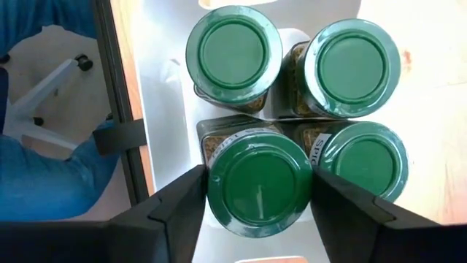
Aligning the fingers with the green lid near [363, 155], as seen in the wrist camera, takes a vertical move of 8 mm up.
With respect to the gripper tips, the lateral displacement of the green lid near [363, 155] is 48 mm right.
The distance between the lens and the green lid near [363, 155] is 107 mm.
